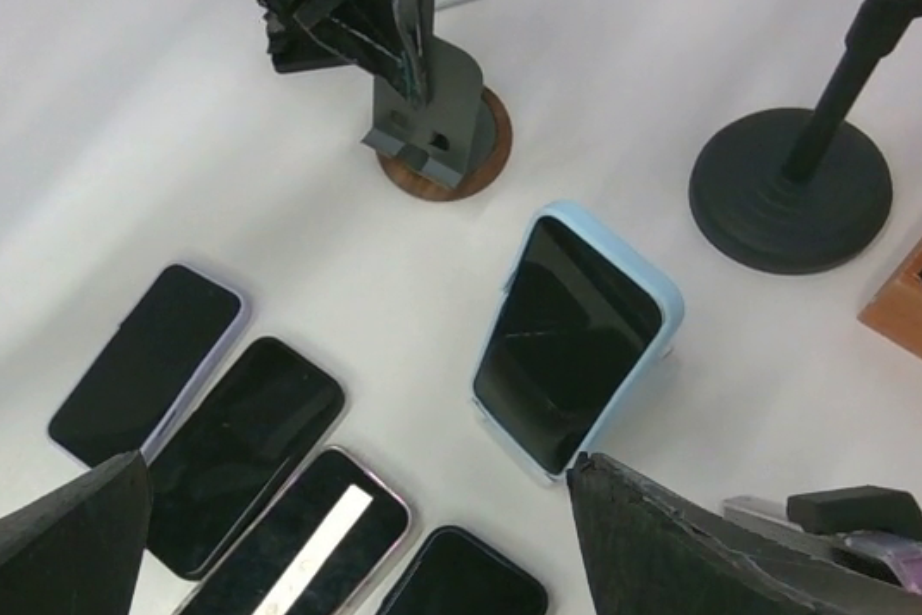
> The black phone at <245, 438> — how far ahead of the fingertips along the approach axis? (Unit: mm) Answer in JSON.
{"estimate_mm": 184}
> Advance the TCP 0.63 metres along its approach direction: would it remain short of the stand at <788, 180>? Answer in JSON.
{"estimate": false}
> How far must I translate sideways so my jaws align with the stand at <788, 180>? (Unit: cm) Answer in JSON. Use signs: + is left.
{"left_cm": -25.5}
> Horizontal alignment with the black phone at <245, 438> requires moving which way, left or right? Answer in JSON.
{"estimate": "left"}
